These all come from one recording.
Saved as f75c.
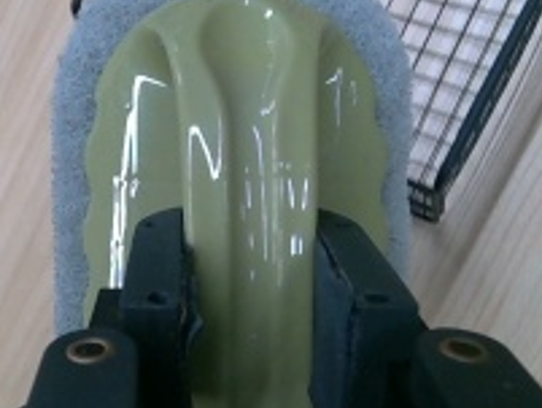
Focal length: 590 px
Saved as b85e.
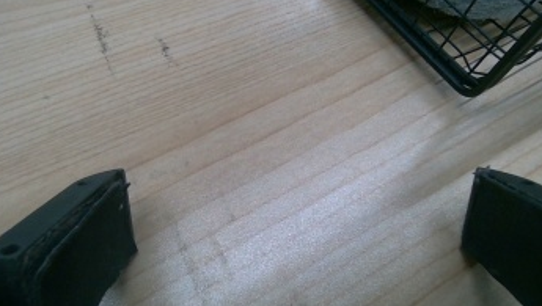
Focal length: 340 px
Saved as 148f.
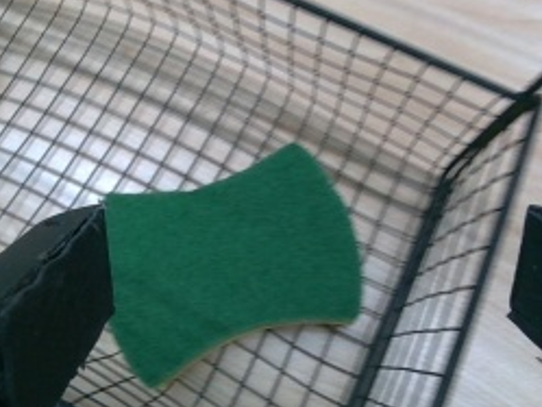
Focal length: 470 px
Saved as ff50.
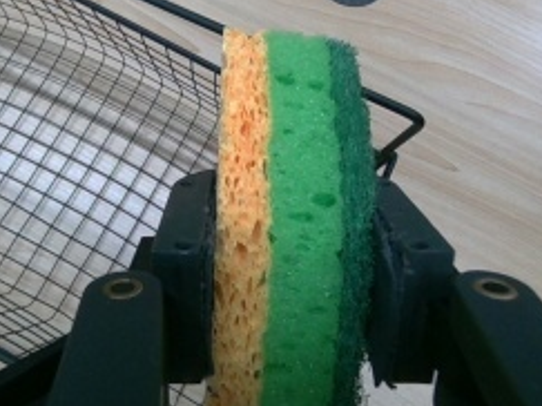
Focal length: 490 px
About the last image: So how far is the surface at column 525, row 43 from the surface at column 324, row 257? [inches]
around 13 inches
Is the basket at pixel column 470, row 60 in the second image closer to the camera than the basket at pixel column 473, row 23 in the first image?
yep
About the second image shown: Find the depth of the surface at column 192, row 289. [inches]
around 4 inches
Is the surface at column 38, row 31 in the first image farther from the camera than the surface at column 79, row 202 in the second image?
yep
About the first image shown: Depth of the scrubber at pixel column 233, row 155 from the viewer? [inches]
around 4 inches
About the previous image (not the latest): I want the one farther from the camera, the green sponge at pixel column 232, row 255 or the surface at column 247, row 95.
the surface at column 247, row 95
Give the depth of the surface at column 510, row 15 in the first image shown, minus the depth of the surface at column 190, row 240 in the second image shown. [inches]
8 inches
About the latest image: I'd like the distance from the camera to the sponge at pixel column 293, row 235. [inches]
around 3 inches
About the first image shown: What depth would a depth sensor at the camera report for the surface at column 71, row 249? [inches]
around 5 inches
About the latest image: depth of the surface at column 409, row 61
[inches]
around 12 inches
